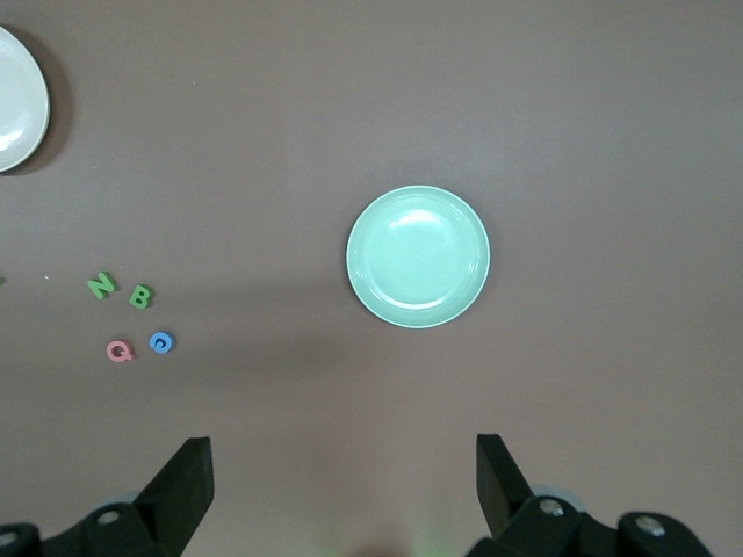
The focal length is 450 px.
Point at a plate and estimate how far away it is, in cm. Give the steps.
Position in the image: (419, 248)
Edge pixels: (346, 257), (489, 257)
Span in the image = 489 − 346 = 143 px
Physical span ≈ 19.7 cm
Depth = focal length × physical span ÷ span in the image = 450 × 19.7 ÷ 143 = 62.0 cm
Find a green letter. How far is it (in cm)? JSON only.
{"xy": [105, 284], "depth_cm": 64.3}
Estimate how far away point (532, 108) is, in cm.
61.0
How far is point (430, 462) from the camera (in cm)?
69.0
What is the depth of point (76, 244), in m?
0.64
